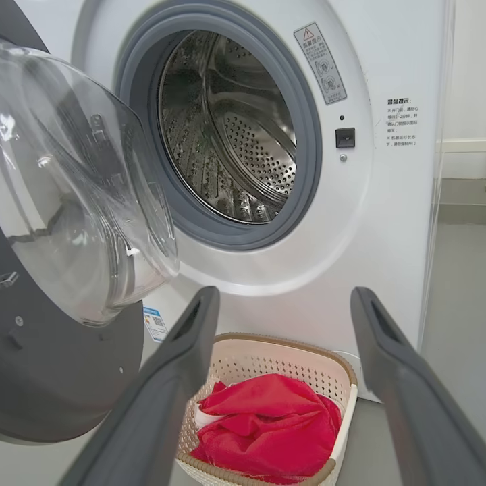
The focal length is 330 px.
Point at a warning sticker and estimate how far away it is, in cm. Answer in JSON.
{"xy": [309, 36], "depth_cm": 35.6}
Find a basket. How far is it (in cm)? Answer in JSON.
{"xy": [249, 355], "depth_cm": 64.7}
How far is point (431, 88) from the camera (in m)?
0.319
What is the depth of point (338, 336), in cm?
55.2
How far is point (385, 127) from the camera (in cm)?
35.4
